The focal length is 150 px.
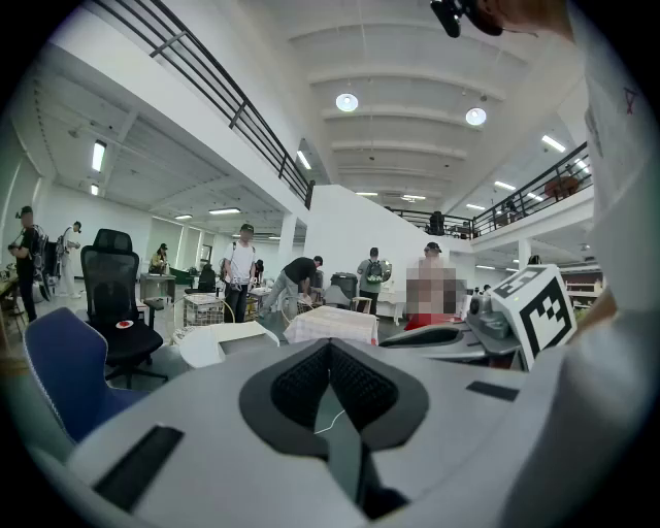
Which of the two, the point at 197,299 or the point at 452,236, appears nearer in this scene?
the point at 197,299

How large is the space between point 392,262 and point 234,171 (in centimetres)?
385.2

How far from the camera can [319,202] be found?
449.9cm

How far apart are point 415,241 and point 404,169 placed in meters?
4.230

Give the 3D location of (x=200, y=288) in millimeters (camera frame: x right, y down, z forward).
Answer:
(-3290, 653, 3301)

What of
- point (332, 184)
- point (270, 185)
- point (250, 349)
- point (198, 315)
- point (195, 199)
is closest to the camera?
point (250, 349)

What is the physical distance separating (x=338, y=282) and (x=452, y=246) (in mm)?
4550

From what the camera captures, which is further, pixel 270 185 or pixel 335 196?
pixel 335 196

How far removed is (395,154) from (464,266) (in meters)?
5.057

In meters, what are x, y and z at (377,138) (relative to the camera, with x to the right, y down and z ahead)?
(1.775, -4.524, 4.640)

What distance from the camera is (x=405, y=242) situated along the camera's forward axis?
3.862 meters

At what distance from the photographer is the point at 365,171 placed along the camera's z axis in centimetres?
658.6

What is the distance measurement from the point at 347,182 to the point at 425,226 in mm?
4493

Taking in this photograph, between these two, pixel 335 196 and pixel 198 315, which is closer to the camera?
pixel 198 315

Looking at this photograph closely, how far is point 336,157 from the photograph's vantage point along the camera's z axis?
19.635ft

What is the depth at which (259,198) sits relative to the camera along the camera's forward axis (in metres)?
3.502

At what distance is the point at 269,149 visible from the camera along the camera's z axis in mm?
2674

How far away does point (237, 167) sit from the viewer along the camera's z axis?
1.875 metres

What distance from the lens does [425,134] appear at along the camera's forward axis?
3.901 m

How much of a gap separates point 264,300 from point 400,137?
6653 millimetres

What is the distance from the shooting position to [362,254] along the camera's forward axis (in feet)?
13.127

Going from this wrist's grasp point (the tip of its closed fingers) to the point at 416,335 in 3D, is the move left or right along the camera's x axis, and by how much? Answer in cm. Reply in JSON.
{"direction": "right", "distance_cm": 9.3}

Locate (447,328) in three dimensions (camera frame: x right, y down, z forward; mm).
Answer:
(136, 76, 147)

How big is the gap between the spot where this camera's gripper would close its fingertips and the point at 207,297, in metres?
2.566

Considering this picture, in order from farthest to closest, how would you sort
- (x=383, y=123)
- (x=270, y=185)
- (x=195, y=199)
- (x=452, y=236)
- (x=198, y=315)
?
1. (x=452, y=236)
2. (x=383, y=123)
3. (x=195, y=199)
4. (x=270, y=185)
5. (x=198, y=315)

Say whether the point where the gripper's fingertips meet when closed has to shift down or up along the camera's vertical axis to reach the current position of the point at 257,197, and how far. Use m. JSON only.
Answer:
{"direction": "up", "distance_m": 1.642}

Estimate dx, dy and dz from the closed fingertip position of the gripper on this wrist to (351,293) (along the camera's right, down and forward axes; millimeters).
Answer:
(485, 632, 3311)
